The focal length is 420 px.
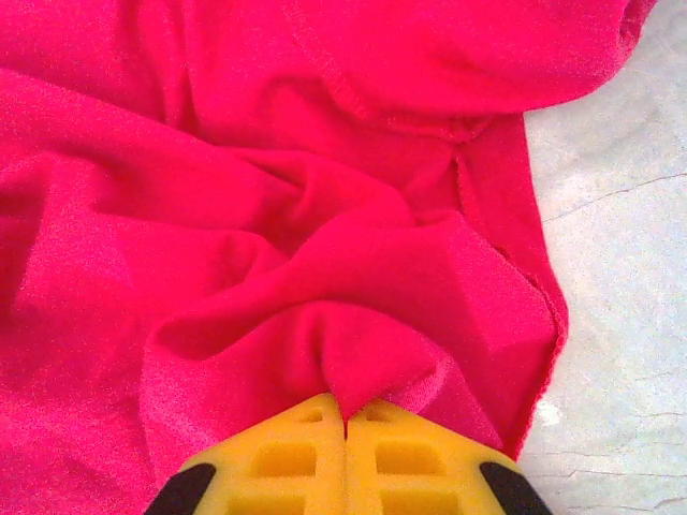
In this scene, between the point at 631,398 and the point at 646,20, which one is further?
the point at 631,398

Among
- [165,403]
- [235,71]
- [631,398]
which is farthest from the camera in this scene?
[631,398]

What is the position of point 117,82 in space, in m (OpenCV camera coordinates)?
(-0.077, -0.061, 0.145)

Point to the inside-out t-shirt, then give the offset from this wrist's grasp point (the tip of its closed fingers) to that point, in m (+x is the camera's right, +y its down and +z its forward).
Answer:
[268, 215], offset (-0.025, -0.050, 0.049)

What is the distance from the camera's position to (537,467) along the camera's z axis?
17.1 centimetres

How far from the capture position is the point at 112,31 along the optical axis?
141mm

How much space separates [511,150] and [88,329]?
161mm

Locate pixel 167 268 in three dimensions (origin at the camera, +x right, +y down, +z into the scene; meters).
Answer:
(-0.056, 0.003, 0.138)

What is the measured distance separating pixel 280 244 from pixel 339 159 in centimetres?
3.5

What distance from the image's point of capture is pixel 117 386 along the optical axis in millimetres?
151

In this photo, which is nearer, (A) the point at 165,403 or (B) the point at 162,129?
(A) the point at 165,403

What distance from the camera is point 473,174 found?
0.145 m

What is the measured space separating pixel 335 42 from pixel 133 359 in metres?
0.128

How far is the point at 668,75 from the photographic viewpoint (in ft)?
0.445

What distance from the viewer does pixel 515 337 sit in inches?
5.30

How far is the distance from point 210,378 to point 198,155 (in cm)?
7.2

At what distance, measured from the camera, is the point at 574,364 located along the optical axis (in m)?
0.160

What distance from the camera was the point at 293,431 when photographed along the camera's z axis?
0.073 metres
